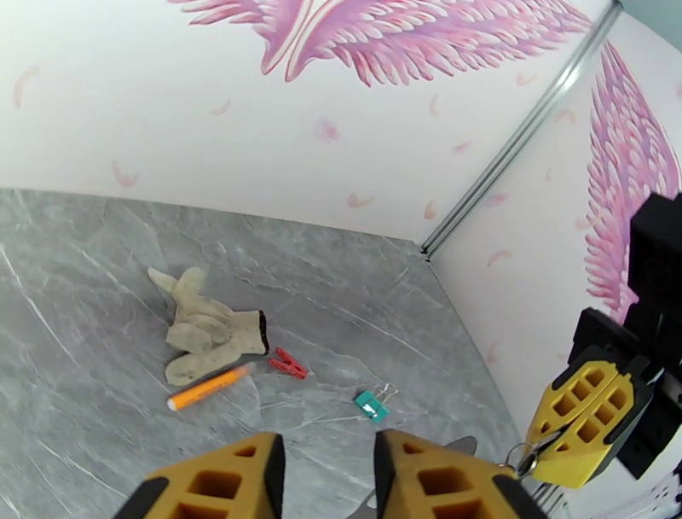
Q1. If this image were spun half a turn, would the gripper appear left of the pale glove at (205, 328)?
A1. Yes.

Q2. If this shot were printed on clear film and looked at from the back, would the teal binder clip at (371, 405) appear on the right or left of the pale glove at (205, 328)?
A2. Left.

Q3. Coming at the orange pen at (209, 387) from the side nearest the gripper: is that from the left or right in the image?
A3. Right.

Q4. Which would a vertical shutter slit moving right-to-left across the frame expose last, the teal binder clip at (371, 405) or the orange pen at (209, 387)?
A4. The orange pen.

